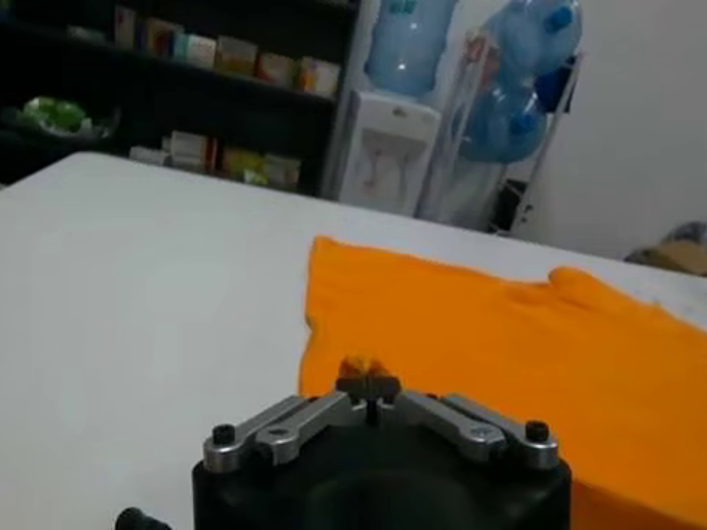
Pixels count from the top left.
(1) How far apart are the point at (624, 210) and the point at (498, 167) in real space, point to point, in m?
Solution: approx. 0.684 meters
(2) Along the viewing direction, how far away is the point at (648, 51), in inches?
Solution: approx. 78.0 inches
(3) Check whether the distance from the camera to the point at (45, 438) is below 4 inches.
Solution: no
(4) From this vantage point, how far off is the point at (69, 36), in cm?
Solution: approx. 155.5 centimeters
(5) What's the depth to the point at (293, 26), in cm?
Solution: approx. 182.7 centimeters
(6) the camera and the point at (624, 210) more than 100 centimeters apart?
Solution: yes
